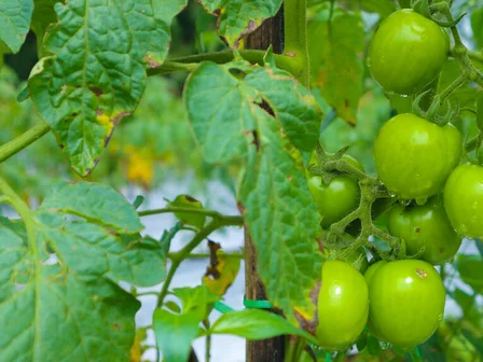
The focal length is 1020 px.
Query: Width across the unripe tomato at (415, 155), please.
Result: 5.7 centimeters
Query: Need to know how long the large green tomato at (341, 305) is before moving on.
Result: 5.5 centimeters
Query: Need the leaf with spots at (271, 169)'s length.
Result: 15.1 centimeters
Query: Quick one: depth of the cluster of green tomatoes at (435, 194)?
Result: 71.6 centimeters
